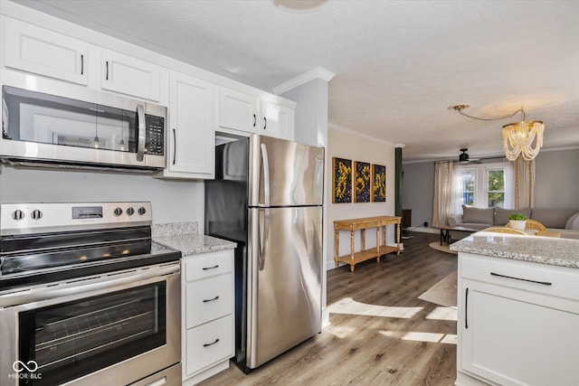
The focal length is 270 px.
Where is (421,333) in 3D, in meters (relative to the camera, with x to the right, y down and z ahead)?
(1.21, 1.29, 2.50)

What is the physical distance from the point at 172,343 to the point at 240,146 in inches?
52.9

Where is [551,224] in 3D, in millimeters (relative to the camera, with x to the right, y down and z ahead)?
(5905, 714, 6145)

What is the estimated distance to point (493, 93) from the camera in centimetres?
308

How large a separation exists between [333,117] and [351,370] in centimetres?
332

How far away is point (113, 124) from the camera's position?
5.49 ft

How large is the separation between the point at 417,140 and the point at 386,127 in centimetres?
146

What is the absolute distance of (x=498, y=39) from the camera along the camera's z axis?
204 cm

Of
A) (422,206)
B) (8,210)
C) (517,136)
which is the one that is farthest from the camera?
(422,206)

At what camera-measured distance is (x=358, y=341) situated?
2354 mm

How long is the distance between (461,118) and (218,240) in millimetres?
4063

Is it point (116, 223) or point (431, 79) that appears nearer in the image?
point (116, 223)

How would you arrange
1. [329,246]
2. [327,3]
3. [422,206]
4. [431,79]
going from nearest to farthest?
[327,3], [431,79], [329,246], [422,206]

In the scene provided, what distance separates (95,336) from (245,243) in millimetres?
953

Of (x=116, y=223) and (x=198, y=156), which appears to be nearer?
(x=116, y=223)

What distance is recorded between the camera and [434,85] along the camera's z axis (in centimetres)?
293

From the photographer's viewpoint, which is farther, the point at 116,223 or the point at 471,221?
the point at 471,221

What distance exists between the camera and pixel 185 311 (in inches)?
68.6

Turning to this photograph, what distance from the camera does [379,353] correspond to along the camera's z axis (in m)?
2.17

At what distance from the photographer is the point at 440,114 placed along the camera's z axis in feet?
12.9

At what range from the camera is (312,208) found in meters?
2.27

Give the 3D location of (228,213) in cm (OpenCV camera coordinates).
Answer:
(-48, 16, 213)

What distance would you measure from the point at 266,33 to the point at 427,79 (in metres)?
1.75
